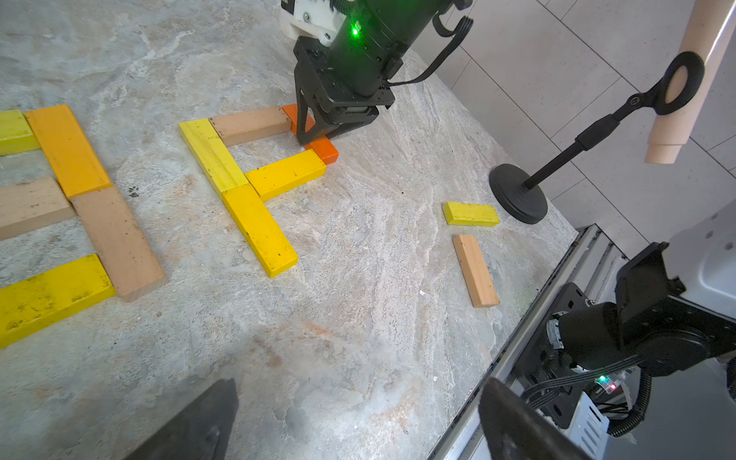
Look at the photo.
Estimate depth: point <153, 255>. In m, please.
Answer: 0.200
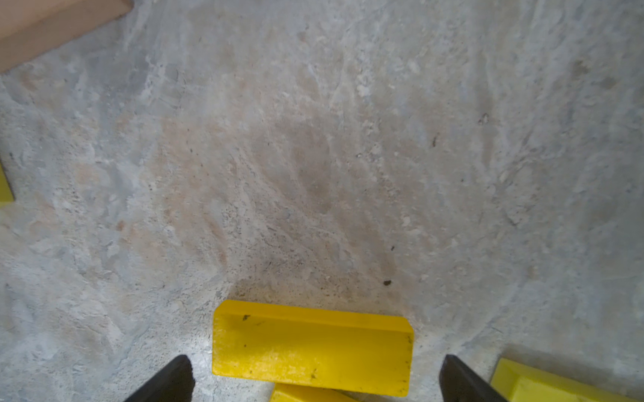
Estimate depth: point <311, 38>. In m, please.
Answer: 0.121
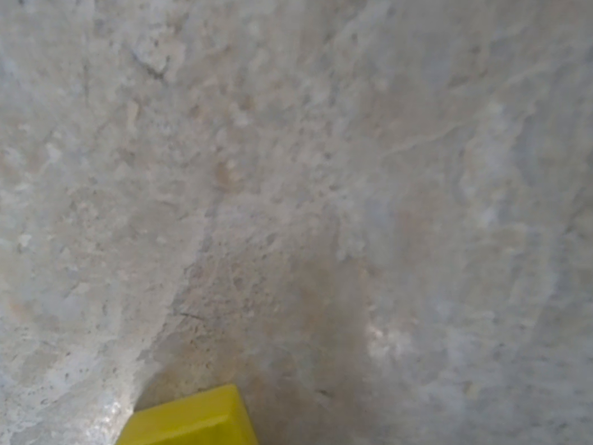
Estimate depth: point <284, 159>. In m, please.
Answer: 0.083
